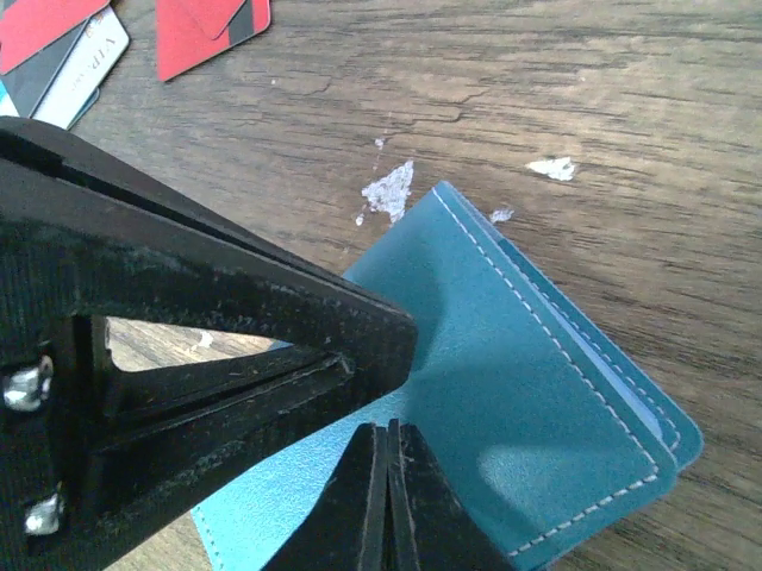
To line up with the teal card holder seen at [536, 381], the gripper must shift right.
